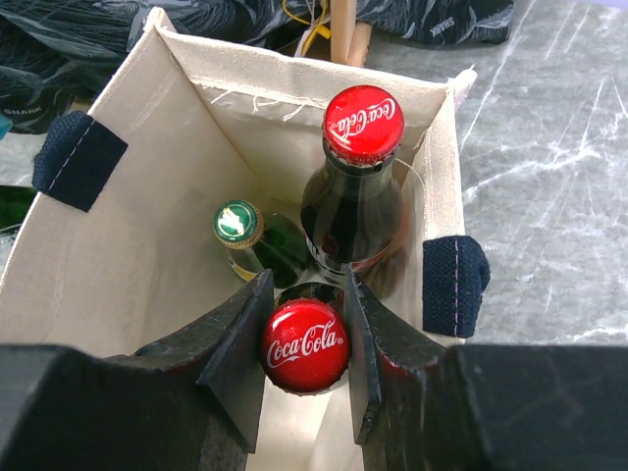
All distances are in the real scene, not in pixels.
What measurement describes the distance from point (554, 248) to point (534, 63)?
8.67 inches

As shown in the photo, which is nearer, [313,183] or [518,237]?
[313,183]

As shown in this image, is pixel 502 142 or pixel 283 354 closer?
pixel 283 354

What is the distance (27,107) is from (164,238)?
0.181 m

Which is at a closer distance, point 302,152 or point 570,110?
point 302,152

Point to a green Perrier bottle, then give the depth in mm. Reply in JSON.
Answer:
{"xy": [236, 222], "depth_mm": 220}

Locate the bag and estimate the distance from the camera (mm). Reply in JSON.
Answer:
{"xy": [119, 246], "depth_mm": 203}

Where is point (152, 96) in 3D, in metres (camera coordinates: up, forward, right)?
(0.064, 0.181, -0.080)

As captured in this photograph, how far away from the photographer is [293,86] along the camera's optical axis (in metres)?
0.176

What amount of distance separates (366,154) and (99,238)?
0.464 ft

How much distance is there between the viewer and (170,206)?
9.32 inches

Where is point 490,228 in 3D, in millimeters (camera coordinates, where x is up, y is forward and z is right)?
(5, 405, 178)

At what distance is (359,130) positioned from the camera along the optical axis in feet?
0.413

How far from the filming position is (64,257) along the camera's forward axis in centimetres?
17.1

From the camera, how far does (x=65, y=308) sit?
0.580ft

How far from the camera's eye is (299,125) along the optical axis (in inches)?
8.05

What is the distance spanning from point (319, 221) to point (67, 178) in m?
0.116

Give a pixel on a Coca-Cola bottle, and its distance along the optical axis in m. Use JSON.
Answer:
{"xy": [305, 345], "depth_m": 0.082}

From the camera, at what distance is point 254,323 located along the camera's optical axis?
0.093 metres

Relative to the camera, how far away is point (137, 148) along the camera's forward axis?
0.614 ft
